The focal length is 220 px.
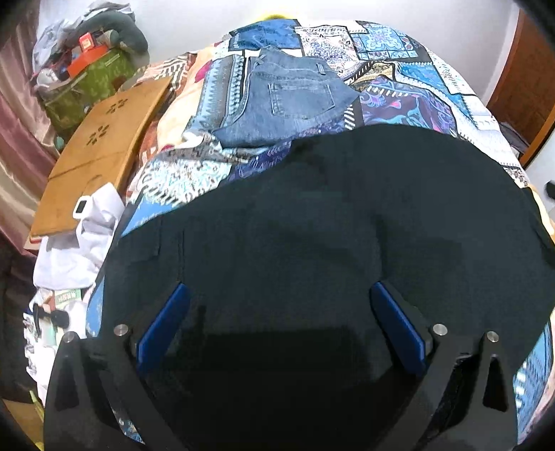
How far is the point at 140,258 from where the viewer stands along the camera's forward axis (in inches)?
7.17

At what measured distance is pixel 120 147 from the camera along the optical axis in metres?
0.34

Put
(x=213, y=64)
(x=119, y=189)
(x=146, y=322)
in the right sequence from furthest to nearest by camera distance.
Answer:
(x=213, y=64), (x=119, y=189), (x=146, y=322)

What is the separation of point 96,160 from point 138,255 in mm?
337

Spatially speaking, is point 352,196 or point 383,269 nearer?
point 383,269

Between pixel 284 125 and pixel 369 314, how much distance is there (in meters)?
0.30

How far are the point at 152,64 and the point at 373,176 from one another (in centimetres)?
102.3

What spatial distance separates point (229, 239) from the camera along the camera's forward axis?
0.531 ft

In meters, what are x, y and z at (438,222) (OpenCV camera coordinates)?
(0.105, -0.001, 0.115)

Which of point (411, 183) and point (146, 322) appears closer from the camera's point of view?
point (146, 322)

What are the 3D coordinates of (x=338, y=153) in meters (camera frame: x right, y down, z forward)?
(0.052, -0.061, 0.175)

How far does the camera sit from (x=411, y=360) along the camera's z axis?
61 mm

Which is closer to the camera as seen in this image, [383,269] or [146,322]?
[146,322]

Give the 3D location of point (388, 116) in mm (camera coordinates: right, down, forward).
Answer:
(136, -133, 220)

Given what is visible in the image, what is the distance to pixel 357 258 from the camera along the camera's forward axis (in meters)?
0.12

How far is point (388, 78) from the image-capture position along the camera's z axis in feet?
0.86

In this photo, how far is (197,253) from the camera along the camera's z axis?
169 mm

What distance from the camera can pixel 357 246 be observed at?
127 mm

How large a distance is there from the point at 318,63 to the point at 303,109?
0.688ft

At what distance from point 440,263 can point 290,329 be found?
9.6cm

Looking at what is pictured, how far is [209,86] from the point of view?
37.6 centimetres

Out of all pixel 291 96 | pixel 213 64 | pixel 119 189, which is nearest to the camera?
pixel 119 189

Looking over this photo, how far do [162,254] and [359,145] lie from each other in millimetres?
200
